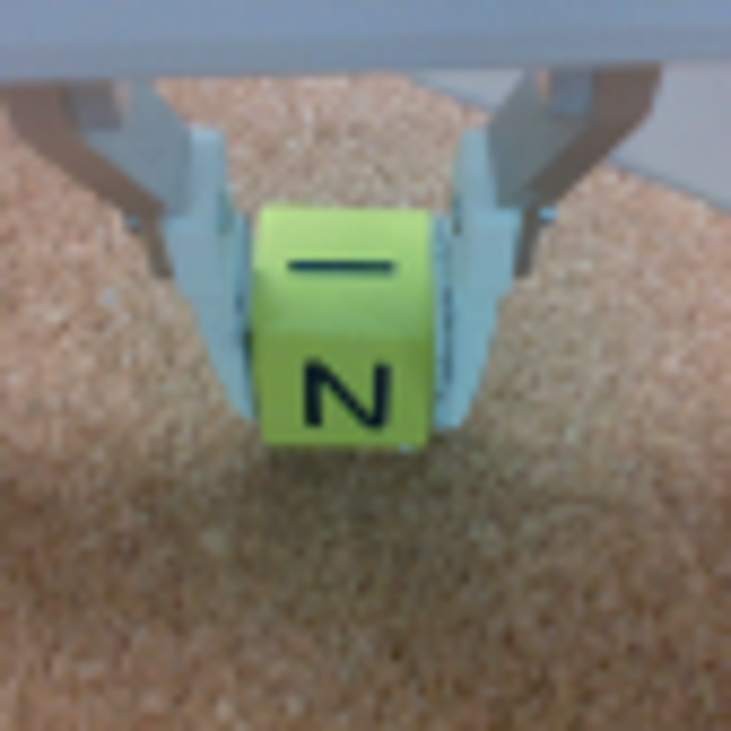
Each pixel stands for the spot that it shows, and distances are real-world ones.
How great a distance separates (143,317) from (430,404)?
7.3 centimetres

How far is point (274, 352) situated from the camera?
0.561 feet

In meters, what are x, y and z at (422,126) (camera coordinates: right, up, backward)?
(0.014, 0.069, -0.264)

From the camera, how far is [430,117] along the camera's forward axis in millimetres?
267

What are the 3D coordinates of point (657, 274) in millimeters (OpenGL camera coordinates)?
(71, 23, -232)

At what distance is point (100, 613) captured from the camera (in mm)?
168

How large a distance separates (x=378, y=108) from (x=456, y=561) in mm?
145

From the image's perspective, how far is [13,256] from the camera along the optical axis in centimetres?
22.1

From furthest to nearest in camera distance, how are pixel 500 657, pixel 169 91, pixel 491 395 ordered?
pixel 169 91
pixel 491 395
pixel 500 657

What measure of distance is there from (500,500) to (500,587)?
0.02 metres

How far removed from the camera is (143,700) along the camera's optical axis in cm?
15.8

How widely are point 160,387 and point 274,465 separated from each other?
0.03 m

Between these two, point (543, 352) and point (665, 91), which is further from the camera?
point (665, 91)

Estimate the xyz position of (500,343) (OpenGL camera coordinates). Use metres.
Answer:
(0.029, 0.005, -0.214)

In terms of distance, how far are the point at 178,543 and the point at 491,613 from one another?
2.41 inches

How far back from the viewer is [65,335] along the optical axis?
0.679ft

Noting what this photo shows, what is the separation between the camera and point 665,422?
202mm

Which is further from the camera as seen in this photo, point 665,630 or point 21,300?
point 21,300

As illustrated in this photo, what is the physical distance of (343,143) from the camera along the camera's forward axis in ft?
0.84

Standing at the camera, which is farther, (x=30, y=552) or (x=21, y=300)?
(x=21, y=300)

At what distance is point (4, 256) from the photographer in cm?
22.1

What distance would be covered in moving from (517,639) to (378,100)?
16.6 centimetres

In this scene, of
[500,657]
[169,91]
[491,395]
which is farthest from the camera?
[169,91]
